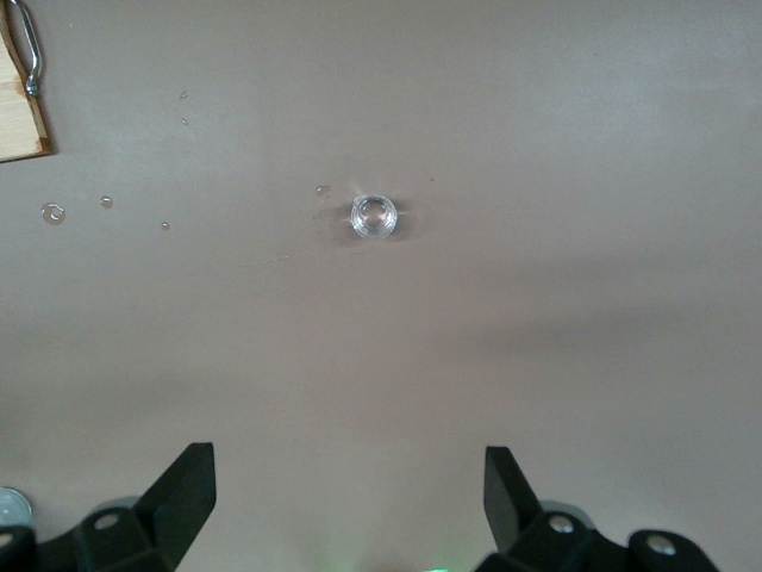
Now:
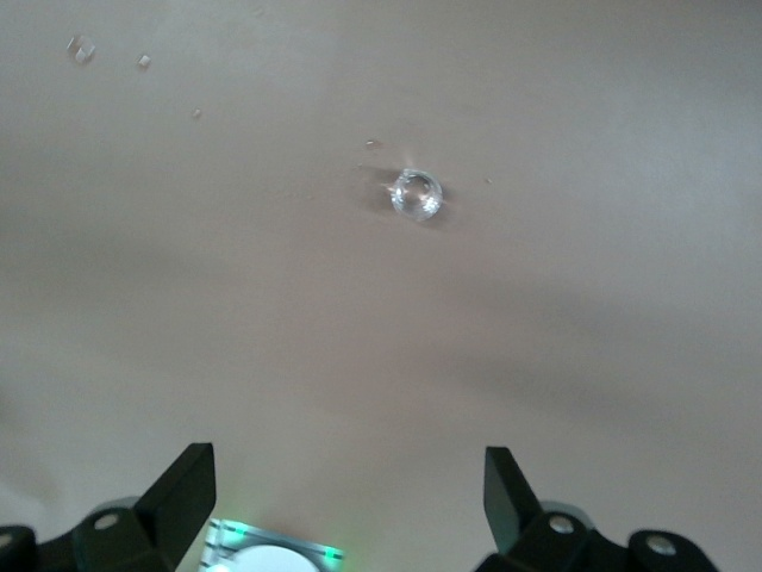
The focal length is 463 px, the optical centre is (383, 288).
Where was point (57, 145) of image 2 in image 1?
[61, 299]
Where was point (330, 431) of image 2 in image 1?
[388, 458]
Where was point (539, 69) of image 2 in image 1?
[435, 69]
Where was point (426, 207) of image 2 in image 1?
[388, 224]
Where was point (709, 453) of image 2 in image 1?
[745, 340]
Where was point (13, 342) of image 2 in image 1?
[82, 486]
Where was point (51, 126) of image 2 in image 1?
[51, 285]
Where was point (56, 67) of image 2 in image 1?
[38, 234]
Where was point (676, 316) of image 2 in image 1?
[653, 228]
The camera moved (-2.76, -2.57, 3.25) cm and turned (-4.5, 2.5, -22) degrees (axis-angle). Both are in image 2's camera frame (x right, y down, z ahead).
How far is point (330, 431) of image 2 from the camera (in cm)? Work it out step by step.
Match in image 1: (388, 458)
Lens distortion: small
Corrected for the turn = (388, 458) rotated by (4.5, -2.5, 22) degrees = (312, 405)
Disparity in y = 405 - 431 = -26 px
Pixels from centre = 405 - 288 = 117 px
Depth = (focal length * move down - pixels from centre * move ahead) / disparity = (463 * (-2.57) - 117 * 3.25) / (-26) = (-1189.91 - 380.25) / (-26) = -1570.16 / (-26) = 60.4 cm
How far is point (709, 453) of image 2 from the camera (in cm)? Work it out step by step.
Match in image 1: (745, 340)
Lens distortion: small
Corrected for the turn = (745, 340) rotated by (4.5, -2.5, 22) degrees = (672, 425)
Disparity in x = 672 - 709 = -37 px
Pixels from centre = 672 - 383 = 289 px
Depth = (focal length * move right - pixels from centre * move ahead) / disparity = (463 * (-2.76) - 289 * 3.25) / (-37) = (-1277.88 - 939.25) / (-37) = -2217.13 / (-37) = 59.9 cm
